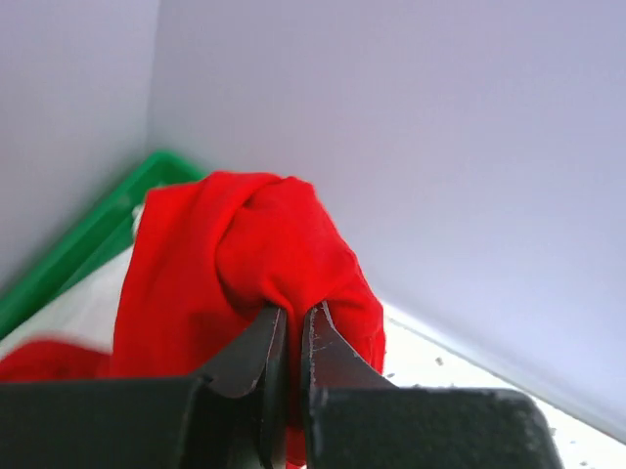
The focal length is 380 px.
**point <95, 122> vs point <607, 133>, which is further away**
point <95, 122>

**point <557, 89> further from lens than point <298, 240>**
yes

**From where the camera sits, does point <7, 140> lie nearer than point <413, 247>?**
yes

